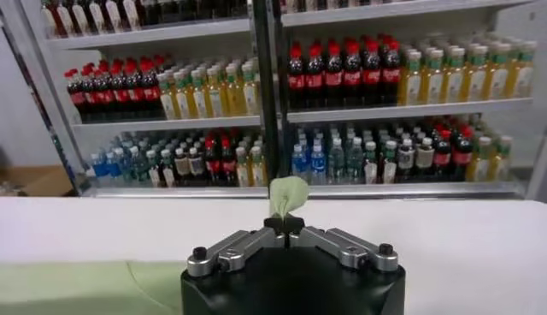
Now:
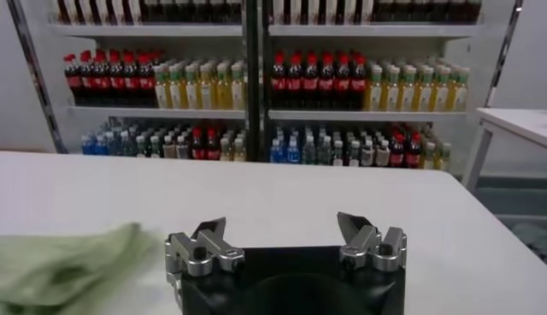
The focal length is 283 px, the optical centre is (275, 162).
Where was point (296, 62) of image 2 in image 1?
[315, 55]
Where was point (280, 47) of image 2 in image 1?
[296, 39]
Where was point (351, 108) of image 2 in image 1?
[384, 103]
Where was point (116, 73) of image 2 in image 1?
[119, 85]
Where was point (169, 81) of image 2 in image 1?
[175, 89]
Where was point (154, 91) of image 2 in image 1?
[160, 101]
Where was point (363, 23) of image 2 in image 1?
[394, 0]
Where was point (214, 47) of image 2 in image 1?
[223, 46]
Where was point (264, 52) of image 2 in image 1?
[278, 47]
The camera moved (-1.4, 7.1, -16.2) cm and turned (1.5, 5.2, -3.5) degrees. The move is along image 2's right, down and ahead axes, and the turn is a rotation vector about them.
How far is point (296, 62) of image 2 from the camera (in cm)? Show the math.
Match in image 1: (315, 55)
Lens distortion: small
Without the rotation = (315, 55) rotated by (-1.5, -5.2, 3.5) degrees = (295, 66)
Shift in y = 66 − 62 = 4 px, too small to triangulate
Estimated depth ≈ 125.8 cm
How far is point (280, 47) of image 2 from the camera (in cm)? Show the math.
Match in image 1: (296, 39)
Lens distortion: small
Without the rotation = (296, 39) rotated by (-1.5, -5.2, 3.5) degrees = (277, 49)
Shift in x = 277 − 280 = -3 px, too small to triangulate
Estimated depth ≈ 144.8 cm
